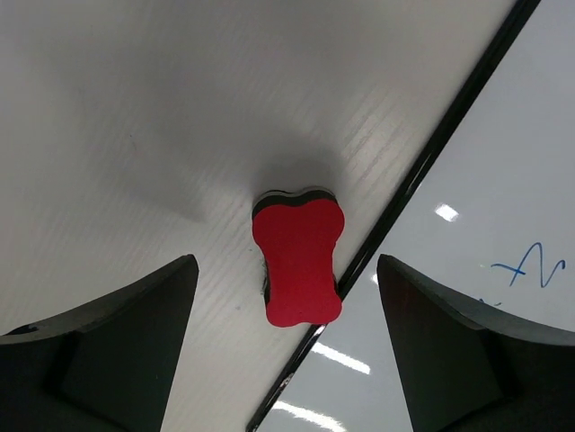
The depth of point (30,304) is 184 millimetres.
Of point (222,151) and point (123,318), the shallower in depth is point (123,318).
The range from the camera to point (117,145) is 147 millimetres.
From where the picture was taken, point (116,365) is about 85 millimetres away.
